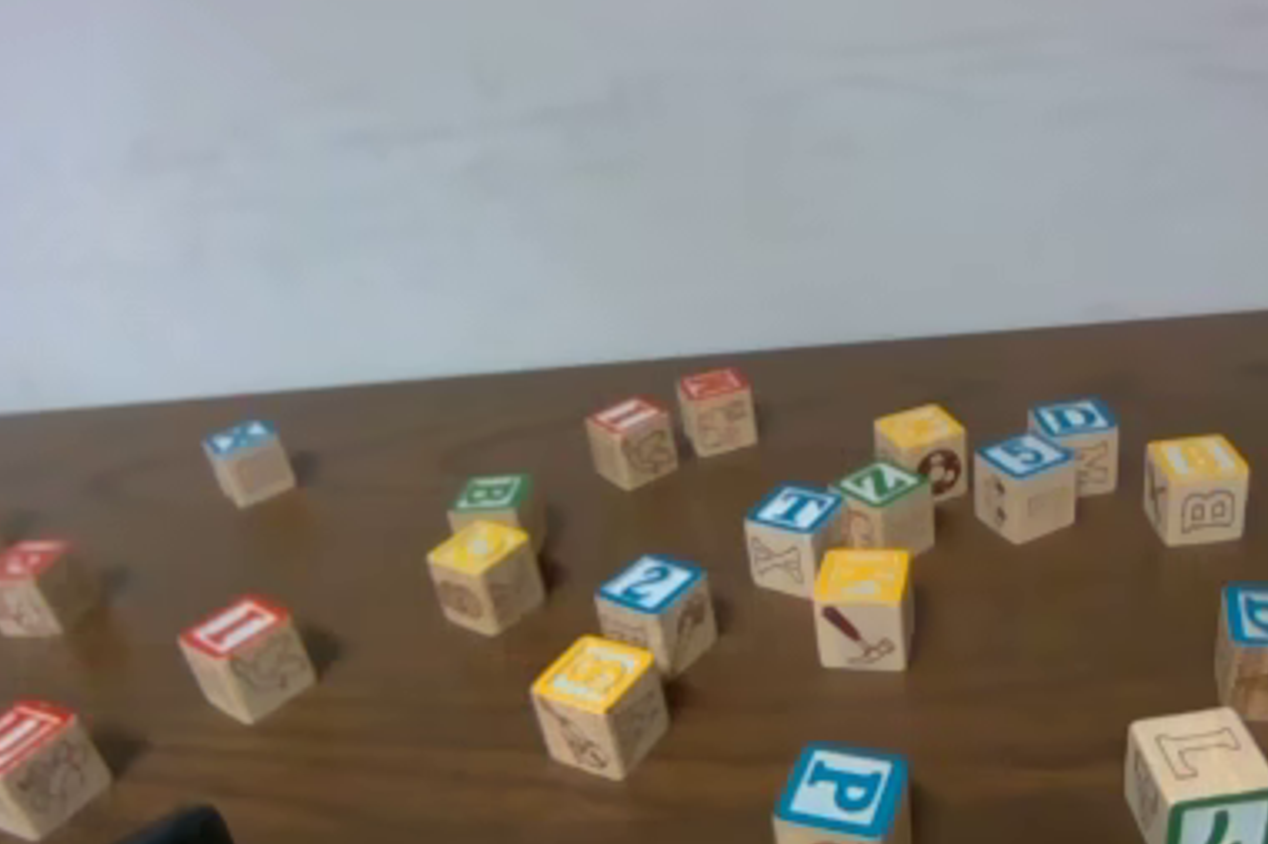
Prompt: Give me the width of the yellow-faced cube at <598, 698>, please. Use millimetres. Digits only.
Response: 47

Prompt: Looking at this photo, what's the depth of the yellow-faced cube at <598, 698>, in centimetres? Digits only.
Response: 33.2

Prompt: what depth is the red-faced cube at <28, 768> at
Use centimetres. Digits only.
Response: 34.3

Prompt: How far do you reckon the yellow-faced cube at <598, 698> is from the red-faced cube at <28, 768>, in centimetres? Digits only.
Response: 18.7

